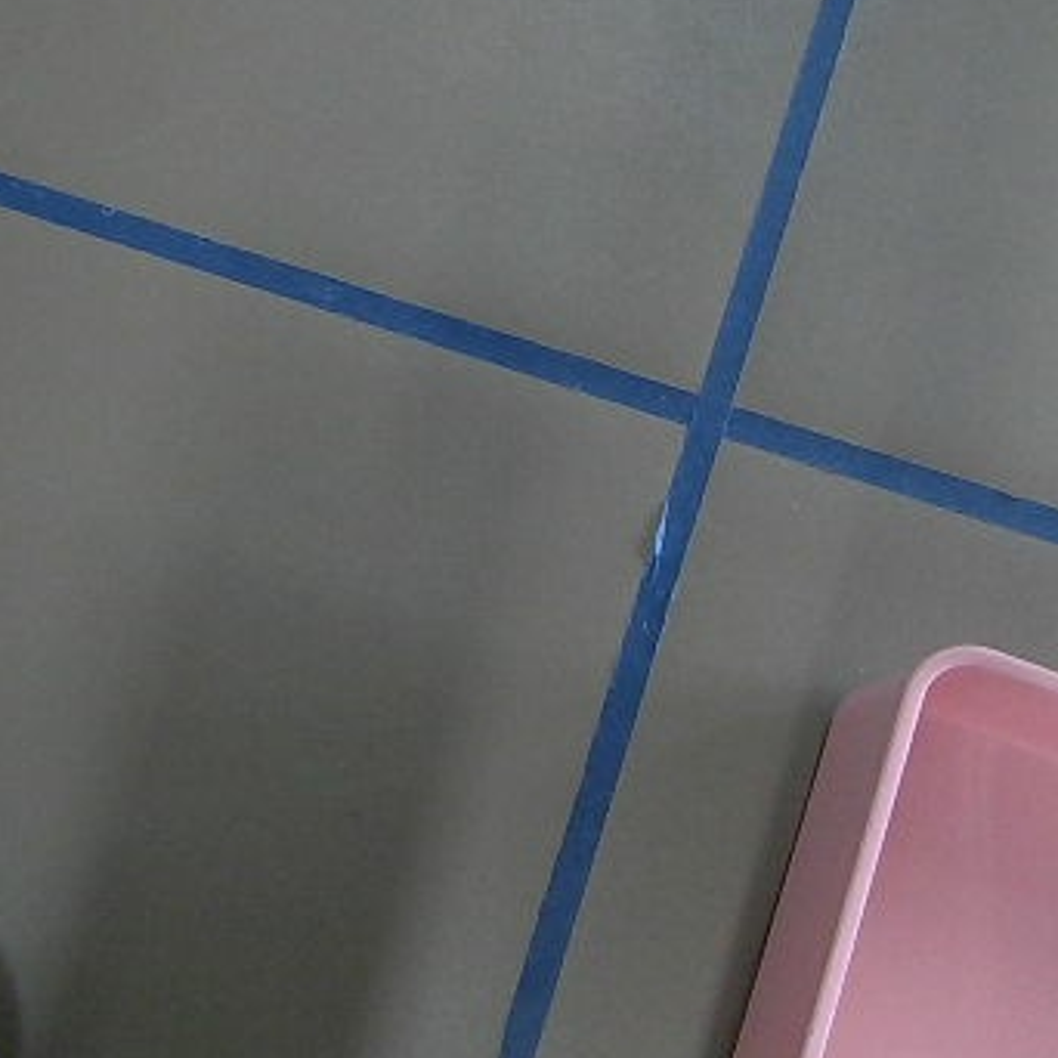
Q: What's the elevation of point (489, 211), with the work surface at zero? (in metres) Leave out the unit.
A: 0.000
